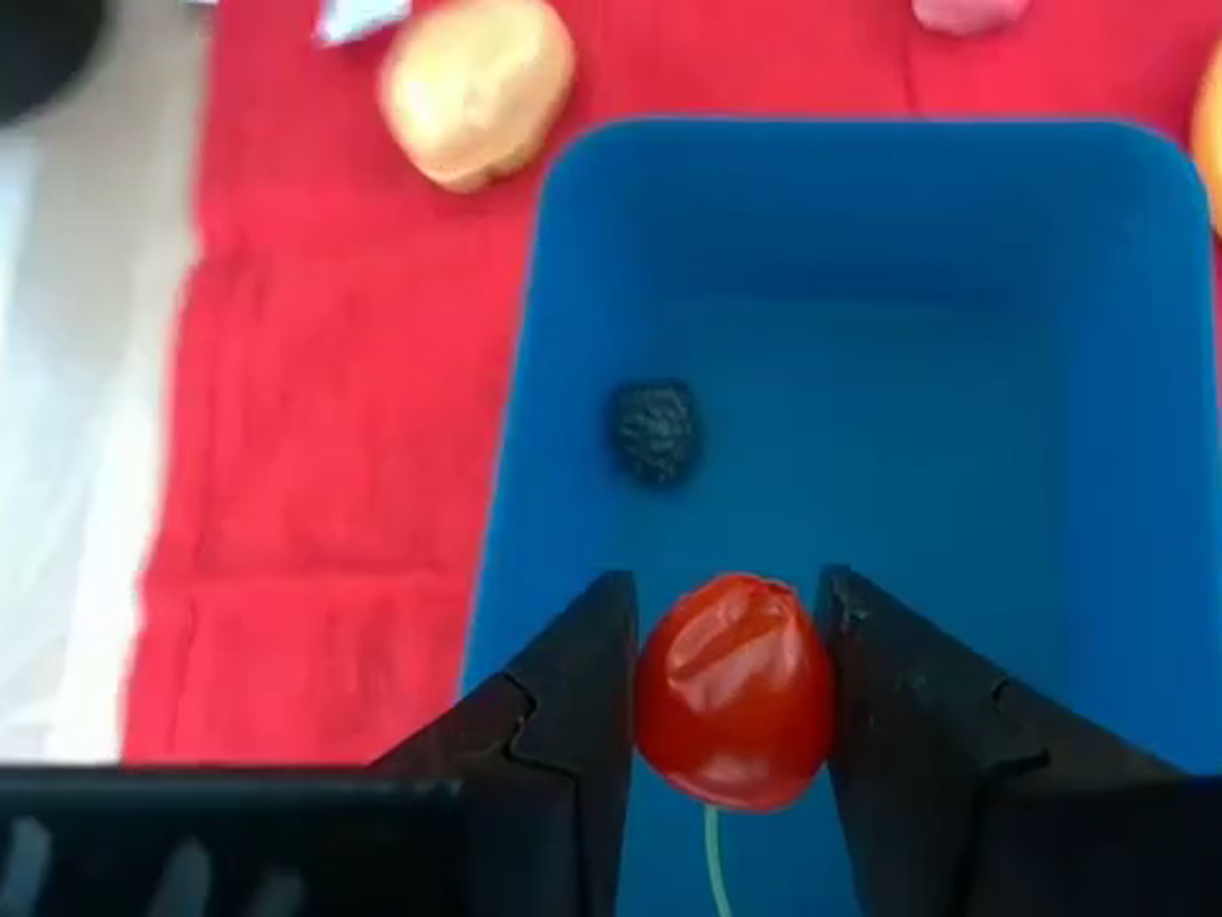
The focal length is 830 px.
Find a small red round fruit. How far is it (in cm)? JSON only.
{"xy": [729, 694], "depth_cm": 8.8}
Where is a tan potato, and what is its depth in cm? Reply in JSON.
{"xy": [477, 92], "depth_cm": 22.6}
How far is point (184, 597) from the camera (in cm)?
22.6
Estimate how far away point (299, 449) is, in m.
0.234
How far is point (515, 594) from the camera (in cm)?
16.0
